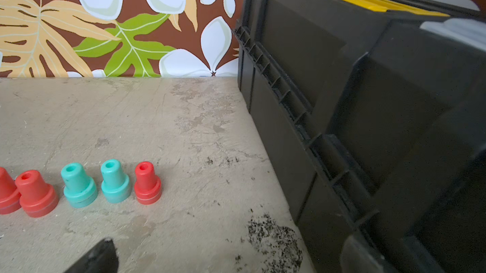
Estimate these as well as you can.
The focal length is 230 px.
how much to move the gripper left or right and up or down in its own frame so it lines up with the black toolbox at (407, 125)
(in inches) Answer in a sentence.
It's 3.3 inches right and 1.4 inches up in the gripper's frame.

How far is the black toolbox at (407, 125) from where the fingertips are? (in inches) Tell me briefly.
Approximately 3.9 inches.

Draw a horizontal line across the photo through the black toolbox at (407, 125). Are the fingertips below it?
Yes.

